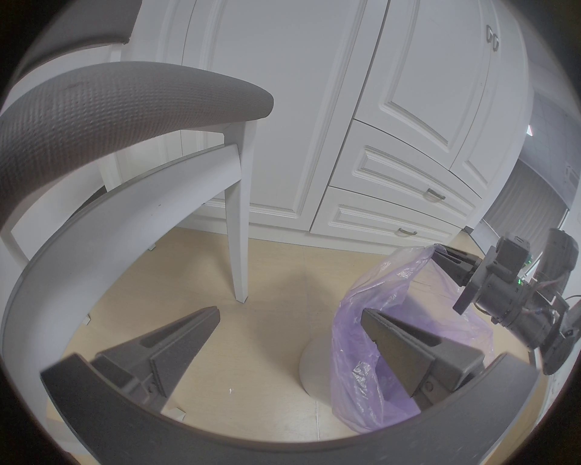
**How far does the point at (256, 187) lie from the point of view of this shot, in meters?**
It's about 0.416 m away.

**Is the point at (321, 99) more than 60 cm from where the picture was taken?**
No.

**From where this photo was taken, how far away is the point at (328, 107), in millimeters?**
I'd estimate 279 mm.

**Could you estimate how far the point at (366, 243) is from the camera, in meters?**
0.600 m, roughly.

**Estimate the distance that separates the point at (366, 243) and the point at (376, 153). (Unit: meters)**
approx 0.368 m

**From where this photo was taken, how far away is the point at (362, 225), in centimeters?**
It's roughly 52.0 cm from the lens.

